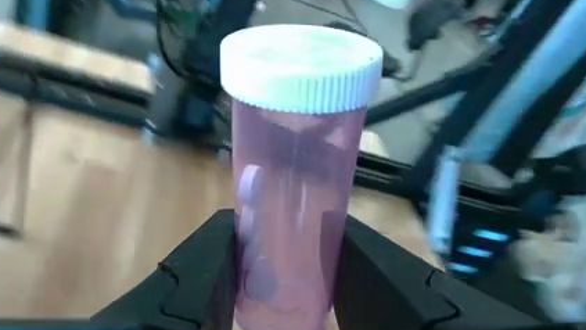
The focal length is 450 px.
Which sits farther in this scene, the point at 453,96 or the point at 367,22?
the point at 367,22

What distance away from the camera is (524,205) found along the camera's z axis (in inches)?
32.10

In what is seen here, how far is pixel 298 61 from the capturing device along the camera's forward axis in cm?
7.3

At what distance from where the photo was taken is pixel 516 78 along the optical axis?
65.2cm

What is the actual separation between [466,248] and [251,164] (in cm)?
78.7

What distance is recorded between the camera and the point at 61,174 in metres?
0.475

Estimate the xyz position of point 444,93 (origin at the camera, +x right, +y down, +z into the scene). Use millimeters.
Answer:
(198, -95, 615)

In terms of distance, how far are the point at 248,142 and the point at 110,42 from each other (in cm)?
237.9

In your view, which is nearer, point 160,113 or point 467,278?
point 160,113

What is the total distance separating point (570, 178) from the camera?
2.454 ft

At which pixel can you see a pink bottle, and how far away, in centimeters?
(295,185), 8.1 centimeters

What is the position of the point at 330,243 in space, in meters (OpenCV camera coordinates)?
(0.007, 0.016, 0.091)

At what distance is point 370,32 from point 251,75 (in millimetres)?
4357

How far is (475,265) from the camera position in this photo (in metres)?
0.825

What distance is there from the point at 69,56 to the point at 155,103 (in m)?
0.176

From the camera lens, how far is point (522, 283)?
230.8 cm

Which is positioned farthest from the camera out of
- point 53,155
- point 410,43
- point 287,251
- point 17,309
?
point 410,43

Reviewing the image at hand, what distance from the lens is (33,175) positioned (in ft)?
1.502
